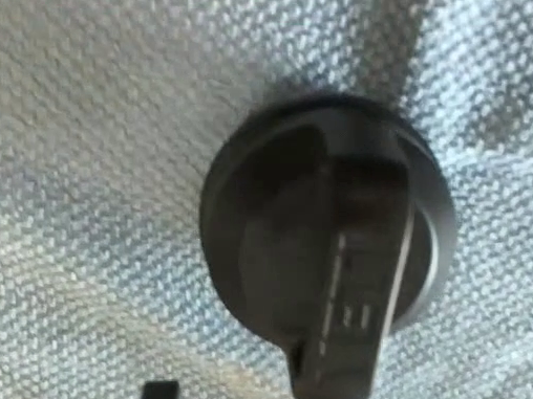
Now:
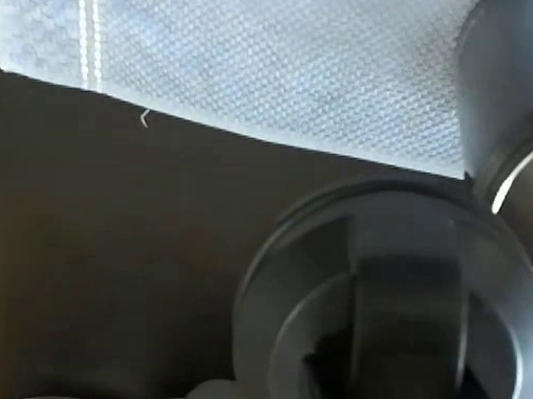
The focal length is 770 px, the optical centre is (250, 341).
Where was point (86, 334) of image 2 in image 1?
out of view
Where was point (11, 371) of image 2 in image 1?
out of view
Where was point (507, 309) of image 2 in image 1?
moved
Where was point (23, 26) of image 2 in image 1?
out of view
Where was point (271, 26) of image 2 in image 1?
out of view
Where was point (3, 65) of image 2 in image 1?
out of view
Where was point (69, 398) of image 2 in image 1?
out of view
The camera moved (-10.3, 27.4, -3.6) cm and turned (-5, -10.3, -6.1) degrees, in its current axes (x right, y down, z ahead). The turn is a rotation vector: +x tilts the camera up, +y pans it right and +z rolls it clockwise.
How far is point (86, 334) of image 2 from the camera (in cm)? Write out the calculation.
Same point in image 1: out of view, so can't triangulate
Estimated depth ≈ 60.2 cm
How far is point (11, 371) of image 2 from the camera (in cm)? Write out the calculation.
Same point in image 1: out of view, so can't triangulate
Estimated depth ≈ 63.6 cm
